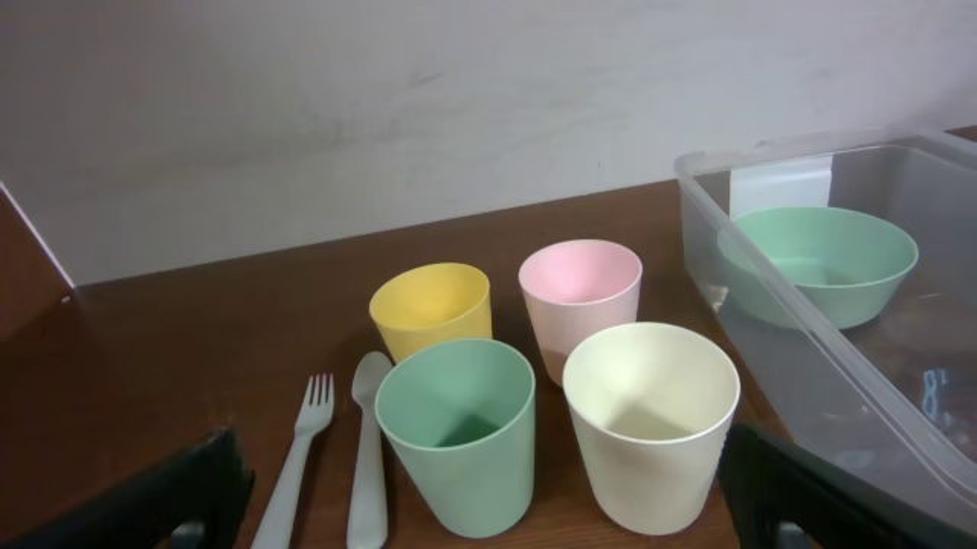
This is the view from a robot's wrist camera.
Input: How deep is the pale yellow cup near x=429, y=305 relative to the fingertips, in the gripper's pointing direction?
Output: Roughly 236 millimetres
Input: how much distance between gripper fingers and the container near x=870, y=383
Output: Roughly 179 millimetres
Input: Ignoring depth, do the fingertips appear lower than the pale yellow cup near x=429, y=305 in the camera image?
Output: Yes
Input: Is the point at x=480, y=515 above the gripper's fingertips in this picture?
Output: No
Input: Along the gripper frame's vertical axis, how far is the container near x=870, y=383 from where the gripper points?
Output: Down by 50 millimetres
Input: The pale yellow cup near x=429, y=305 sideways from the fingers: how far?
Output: Left by 43 millimetres
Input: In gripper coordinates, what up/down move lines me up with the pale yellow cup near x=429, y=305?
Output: Down by 101 millimetres
